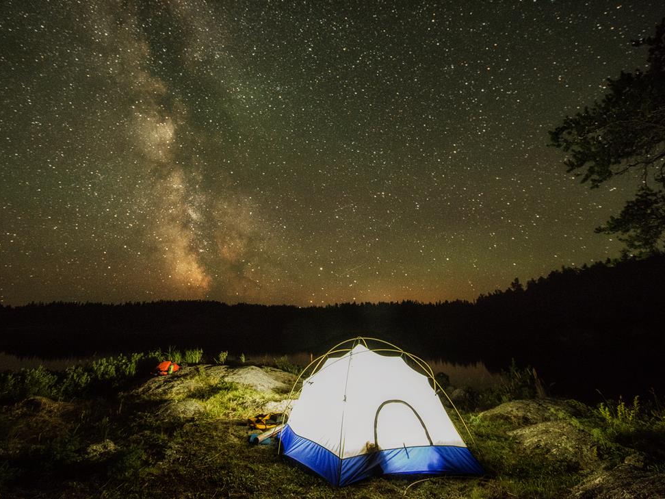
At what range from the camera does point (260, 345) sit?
39640mm

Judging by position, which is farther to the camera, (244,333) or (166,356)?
(244,333)

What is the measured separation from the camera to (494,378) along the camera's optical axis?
16622 millimetres

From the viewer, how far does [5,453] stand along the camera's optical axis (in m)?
4.29

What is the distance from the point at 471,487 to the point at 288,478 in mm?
2722

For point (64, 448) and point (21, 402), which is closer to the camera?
point (64, 448)

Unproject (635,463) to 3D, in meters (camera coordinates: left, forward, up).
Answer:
(-4.22, 4.29, -2.99)

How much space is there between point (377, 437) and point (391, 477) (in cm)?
55

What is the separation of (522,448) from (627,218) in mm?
5491

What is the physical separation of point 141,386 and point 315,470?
621 cm

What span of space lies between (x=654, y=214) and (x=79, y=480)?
11448 mm

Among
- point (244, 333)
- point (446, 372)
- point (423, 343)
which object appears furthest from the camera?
point (244, 333)

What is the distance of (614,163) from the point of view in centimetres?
712

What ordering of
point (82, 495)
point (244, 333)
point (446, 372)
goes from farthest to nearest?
point (244, 333), point (446, 372), point (82, 495)

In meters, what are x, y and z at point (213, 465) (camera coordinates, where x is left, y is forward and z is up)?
(1.94, 4.80, -3.49)

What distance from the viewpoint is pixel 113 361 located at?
33.7ft

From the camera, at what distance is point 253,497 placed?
405cm

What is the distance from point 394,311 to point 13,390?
71185 millimetres

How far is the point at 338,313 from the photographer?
240ft

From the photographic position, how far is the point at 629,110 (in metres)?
6.46

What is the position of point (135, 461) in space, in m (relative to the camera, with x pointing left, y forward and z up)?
(2.96, 4.41, -3.17)

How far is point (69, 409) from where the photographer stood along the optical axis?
21.8ft

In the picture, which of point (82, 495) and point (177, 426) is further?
point (177, 426)
